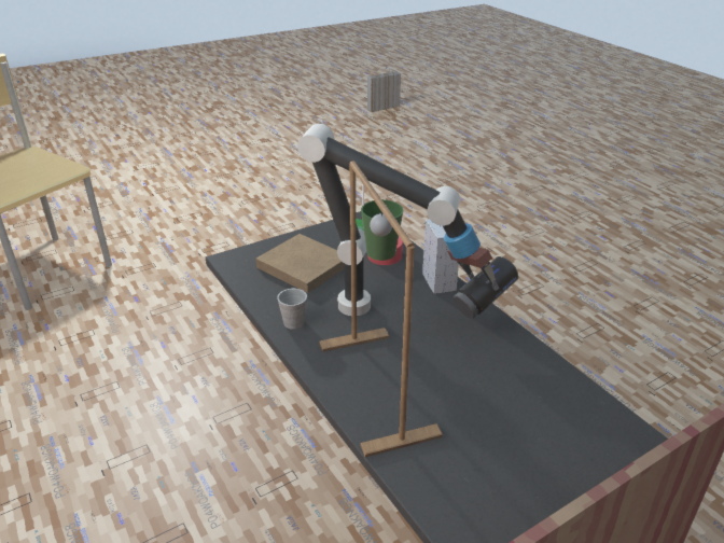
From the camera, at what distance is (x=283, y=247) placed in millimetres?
1854

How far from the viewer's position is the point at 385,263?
72.11 inches

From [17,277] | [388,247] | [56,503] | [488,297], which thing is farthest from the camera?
[17,277]

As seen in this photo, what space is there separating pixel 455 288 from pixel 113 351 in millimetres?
1432

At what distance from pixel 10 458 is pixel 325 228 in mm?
1205

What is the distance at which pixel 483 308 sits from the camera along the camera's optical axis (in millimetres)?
1500

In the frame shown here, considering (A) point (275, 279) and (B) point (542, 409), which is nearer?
(B) point (542, 409)

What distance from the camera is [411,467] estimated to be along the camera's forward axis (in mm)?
1261

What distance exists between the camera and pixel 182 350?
8.307ft

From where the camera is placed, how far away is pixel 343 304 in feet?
5.362

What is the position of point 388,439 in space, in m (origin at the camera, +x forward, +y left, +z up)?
(1.303, -0.052, -0.326)

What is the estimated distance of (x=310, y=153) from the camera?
1.436 metres

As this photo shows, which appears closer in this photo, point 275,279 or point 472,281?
point 472,281

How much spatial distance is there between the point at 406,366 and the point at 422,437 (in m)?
0.194

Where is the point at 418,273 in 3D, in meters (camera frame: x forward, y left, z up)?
(1.802, -0.153, -0.004)

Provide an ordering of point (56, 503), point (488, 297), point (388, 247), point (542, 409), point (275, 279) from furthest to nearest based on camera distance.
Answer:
point (56, 503) > point (275, 279) > point (488, 297) > point (542, 409) > point (388, 247)

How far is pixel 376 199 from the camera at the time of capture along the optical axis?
118.2cm

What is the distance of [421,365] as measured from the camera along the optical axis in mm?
1495

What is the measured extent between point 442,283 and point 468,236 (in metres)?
0.291

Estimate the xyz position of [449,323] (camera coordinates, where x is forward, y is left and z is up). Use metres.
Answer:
(1.620, -0.213, -0.127)

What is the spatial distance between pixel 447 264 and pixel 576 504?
31.42 inches

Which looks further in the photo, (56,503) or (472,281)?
(56,503)

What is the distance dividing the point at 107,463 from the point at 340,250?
3.649 ft
